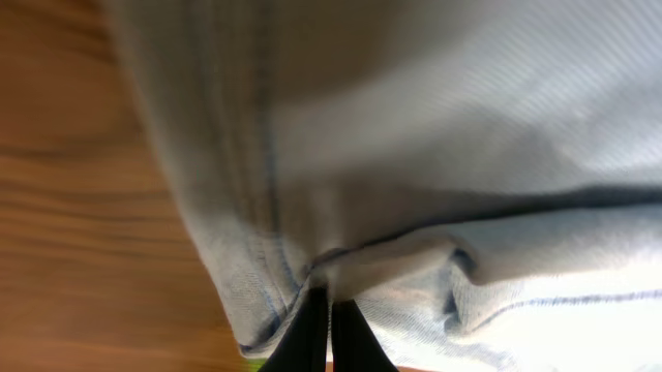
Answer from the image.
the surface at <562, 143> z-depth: 6.8 centimeters
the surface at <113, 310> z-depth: 10.6 centimeters
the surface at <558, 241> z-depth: 8.2 centimeters
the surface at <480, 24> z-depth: 5.1 centimeters
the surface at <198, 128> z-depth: 6.0 centimeters
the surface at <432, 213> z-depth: 8.2 centimeters
